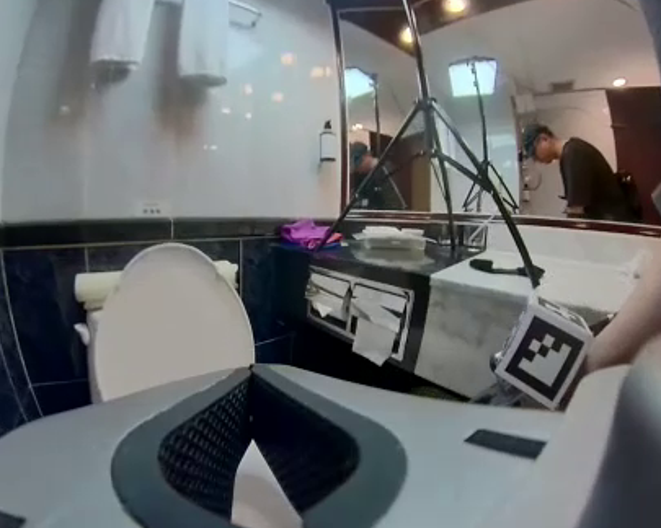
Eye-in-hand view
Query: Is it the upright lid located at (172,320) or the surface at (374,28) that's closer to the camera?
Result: The upright lid located at (172,320).
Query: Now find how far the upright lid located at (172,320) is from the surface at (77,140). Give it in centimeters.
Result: 51.5 cm.
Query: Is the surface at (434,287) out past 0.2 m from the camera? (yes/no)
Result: Yes.
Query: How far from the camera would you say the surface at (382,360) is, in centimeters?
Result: 58.5 cm.
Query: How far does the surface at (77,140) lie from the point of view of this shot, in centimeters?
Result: 34.6 cm.
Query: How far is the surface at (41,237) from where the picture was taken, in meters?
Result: 0.324 m.
